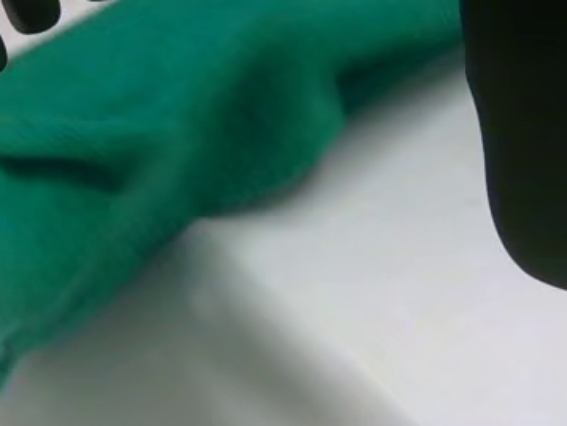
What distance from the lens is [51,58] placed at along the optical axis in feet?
1.49

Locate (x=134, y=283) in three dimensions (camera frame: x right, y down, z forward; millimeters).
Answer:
(-64, 30, 264)

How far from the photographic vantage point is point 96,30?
470 mm

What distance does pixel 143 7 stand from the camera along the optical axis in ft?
1.58

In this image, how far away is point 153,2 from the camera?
483 mm

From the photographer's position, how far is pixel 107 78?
0.41 meters

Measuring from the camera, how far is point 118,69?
0.42 metres

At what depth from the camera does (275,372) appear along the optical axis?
0.22 m

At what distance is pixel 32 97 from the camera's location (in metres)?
0.41

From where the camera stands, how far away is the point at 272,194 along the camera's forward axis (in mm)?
291
